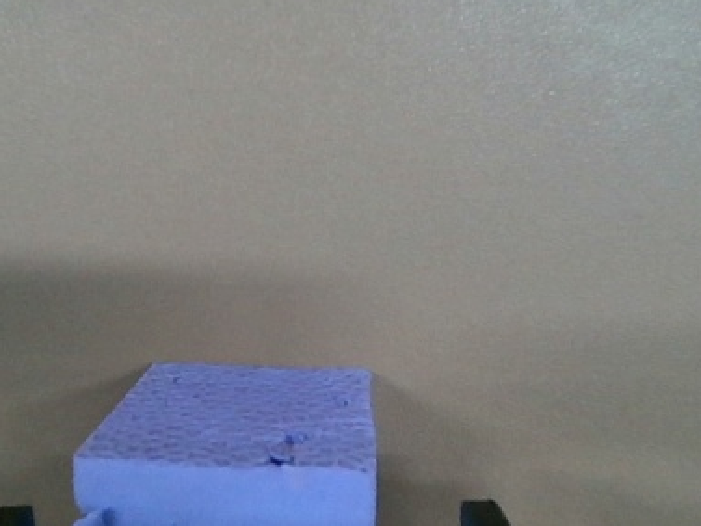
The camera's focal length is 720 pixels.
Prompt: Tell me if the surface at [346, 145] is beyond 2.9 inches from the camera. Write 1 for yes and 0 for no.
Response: 1

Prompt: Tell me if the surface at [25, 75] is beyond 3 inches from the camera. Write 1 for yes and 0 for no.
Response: 1

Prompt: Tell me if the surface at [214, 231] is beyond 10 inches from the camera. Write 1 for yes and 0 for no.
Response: 0

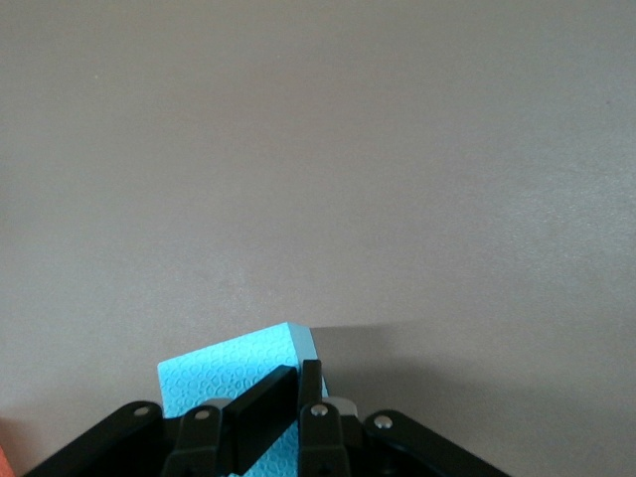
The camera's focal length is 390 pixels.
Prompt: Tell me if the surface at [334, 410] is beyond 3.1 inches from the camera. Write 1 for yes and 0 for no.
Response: 1

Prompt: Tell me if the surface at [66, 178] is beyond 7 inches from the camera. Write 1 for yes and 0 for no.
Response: 1

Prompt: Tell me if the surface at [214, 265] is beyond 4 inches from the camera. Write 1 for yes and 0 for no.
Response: 1

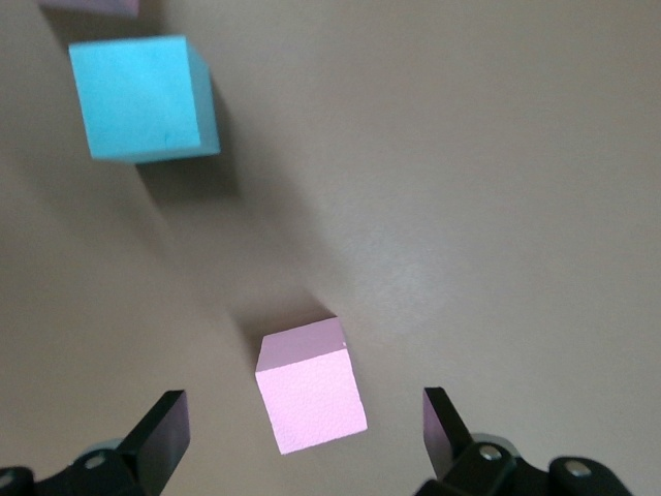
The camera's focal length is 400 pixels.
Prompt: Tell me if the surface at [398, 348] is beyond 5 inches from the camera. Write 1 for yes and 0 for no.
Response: 1

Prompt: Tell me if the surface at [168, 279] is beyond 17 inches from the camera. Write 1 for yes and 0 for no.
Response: 0

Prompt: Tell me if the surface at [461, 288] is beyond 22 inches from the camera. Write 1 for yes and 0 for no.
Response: 0

